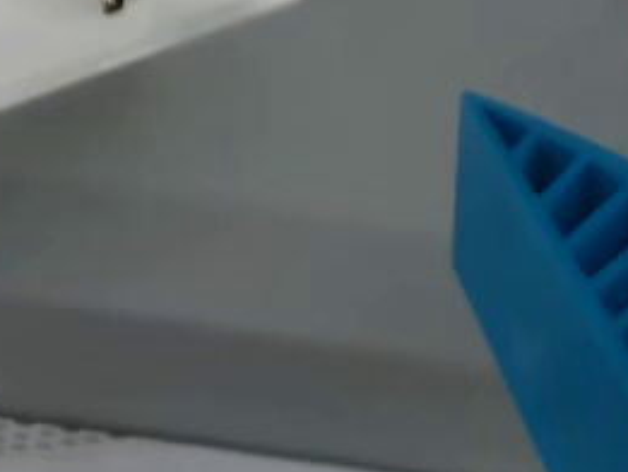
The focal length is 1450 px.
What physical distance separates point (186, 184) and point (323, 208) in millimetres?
30

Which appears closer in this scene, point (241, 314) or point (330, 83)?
point (330, 83)

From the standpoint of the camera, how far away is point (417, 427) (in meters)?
0.346

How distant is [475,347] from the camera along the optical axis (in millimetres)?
336

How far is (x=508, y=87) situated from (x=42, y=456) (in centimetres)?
13.0

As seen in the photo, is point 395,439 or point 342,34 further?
point 395,439

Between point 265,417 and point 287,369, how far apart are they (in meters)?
0.014

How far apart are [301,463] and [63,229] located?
3.16 inches

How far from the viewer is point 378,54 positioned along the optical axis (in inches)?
11.87

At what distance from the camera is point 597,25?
303mm

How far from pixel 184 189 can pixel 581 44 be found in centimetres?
8.8

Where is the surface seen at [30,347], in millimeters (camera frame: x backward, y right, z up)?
(-327, -64, -26)

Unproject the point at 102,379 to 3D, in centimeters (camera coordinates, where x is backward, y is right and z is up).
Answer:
(-33.3, -4.8, -3.3)

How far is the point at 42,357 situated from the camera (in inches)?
12.95

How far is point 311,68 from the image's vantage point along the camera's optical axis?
0.991 ft

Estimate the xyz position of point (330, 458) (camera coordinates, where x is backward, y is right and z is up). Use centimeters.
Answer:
(-34.8, 0.4, -5.2)

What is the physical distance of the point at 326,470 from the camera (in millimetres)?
344

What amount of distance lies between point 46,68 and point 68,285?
8.6 cm

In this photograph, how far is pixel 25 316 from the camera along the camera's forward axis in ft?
1.062

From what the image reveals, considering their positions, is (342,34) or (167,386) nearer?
(342,34)

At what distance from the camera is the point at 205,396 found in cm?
33.7
